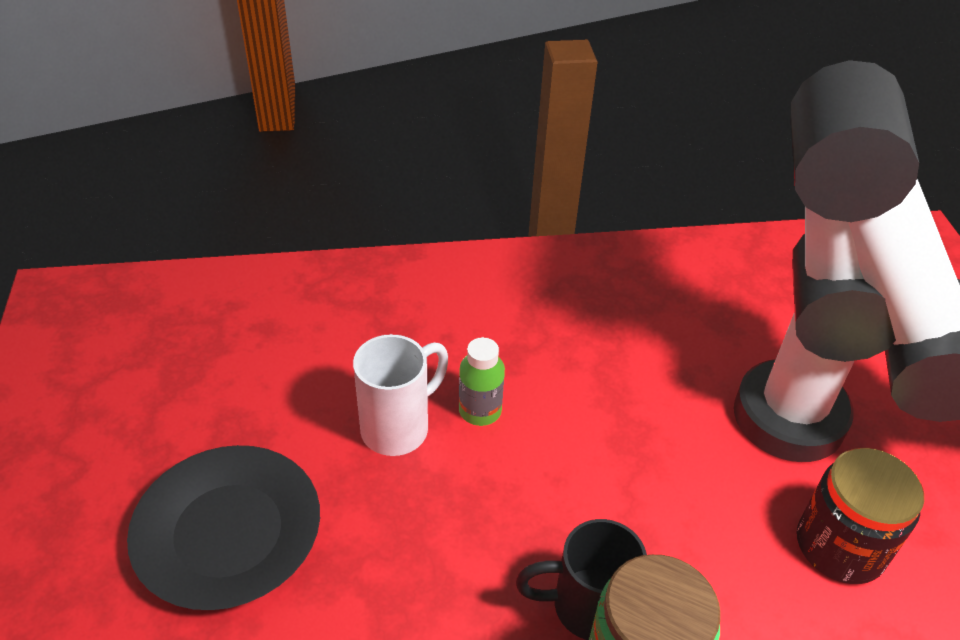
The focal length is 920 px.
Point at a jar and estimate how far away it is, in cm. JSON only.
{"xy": [860, 515], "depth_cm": 75.8}
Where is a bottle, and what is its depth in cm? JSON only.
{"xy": [481, 383], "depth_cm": 89.0}
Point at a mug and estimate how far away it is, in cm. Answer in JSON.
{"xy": [396, 407], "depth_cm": 85.4}
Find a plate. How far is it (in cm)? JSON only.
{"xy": [223, 527], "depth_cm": 84.2}
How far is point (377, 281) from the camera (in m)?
1.08
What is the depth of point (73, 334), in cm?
100.9
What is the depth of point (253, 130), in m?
2.86
